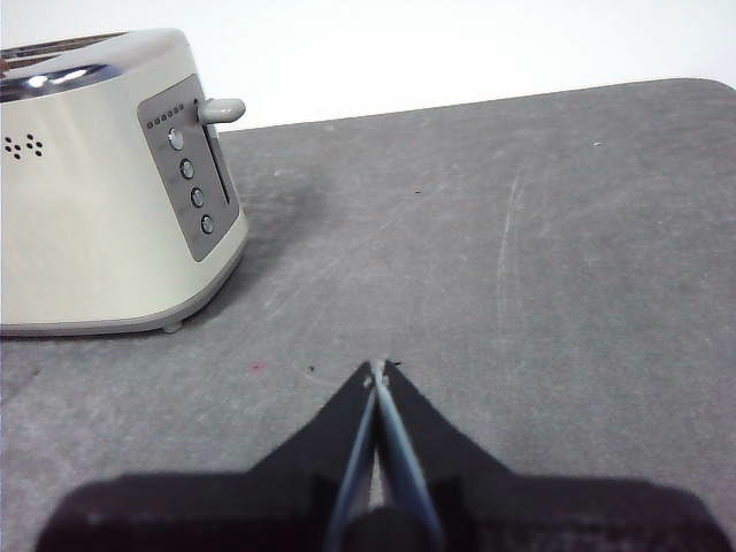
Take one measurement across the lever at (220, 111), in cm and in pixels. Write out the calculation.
Real span ≈ 3.0 cm
Edges: (198, 111), (244, 111)
Apparent span = 244 − 198 = 46 px
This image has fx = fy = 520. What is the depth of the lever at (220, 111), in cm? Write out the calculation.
Distance from the camera = focal length × real span / apparent span = 520 × 3.0 / 46 = 33.9 cm
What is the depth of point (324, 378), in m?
0.31
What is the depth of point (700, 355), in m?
0.28
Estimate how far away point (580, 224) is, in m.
0.41
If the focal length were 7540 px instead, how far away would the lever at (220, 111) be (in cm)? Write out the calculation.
Distance from the camera = focal length × real span / apparent span = 7540 × 3.0 / 46 = 491.7 cm
